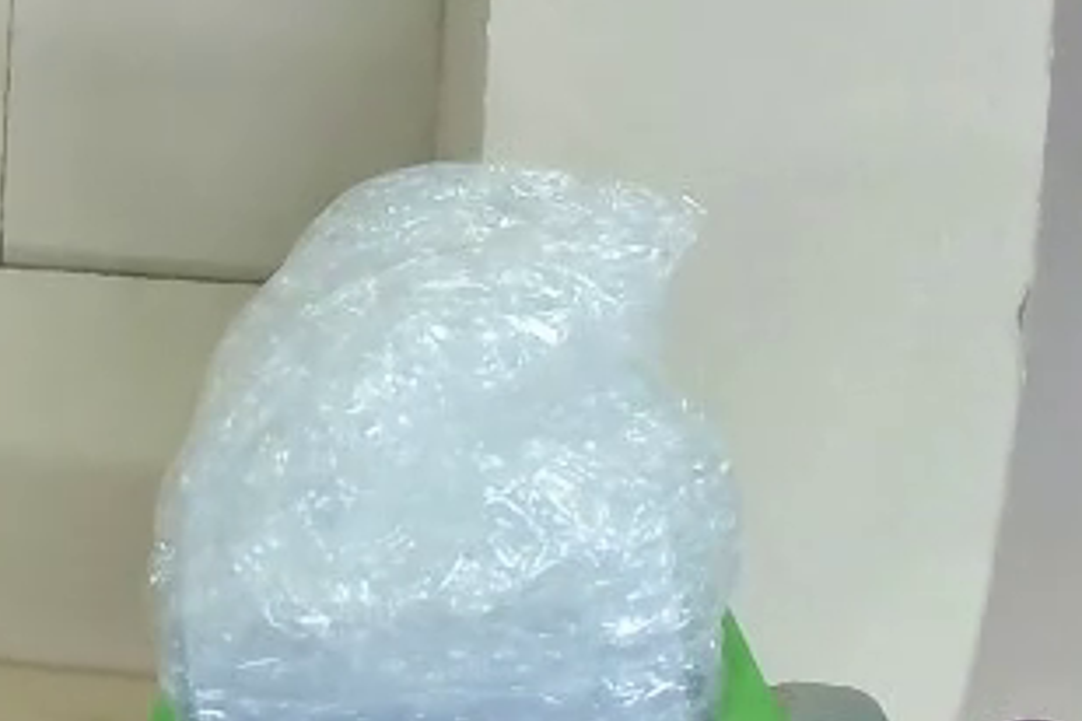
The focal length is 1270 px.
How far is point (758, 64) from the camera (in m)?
0.247
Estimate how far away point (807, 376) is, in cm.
25.3
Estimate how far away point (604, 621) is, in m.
0.107
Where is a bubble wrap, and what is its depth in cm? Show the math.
Position in the image: (442, 572)
Endpoints: (162, 612), (719, 612)
Size in pixels = 719 − 162 = 557 px
Real size ≈ 5.0 cm
Distance from the camera = focal length × real size / size in pixels = 1270 × 5.0 / 557 = 11.4 cm
